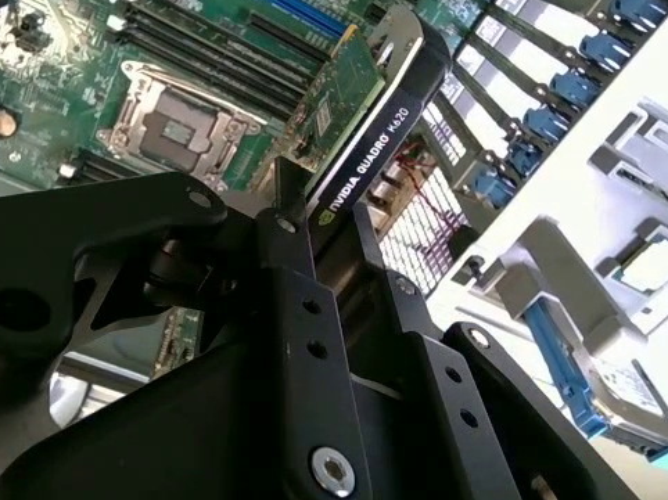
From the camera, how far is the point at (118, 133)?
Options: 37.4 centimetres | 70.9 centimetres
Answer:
37.4 centimetres
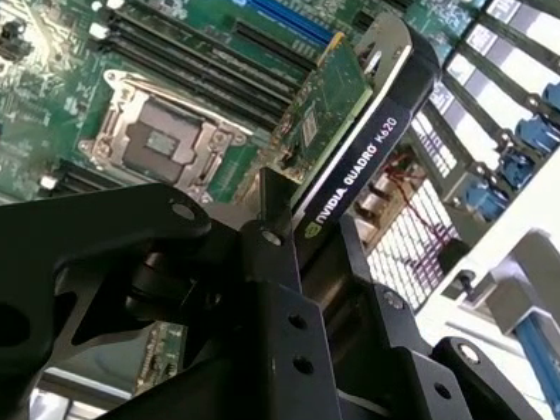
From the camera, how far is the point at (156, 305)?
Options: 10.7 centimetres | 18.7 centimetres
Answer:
10.7 centimetres
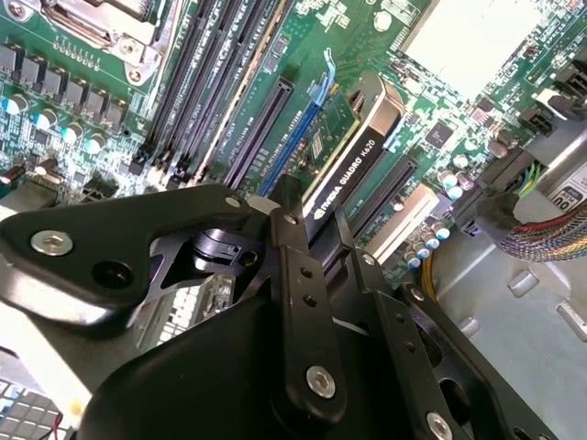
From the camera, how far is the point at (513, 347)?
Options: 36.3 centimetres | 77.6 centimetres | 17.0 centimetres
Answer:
17.0 centimetres
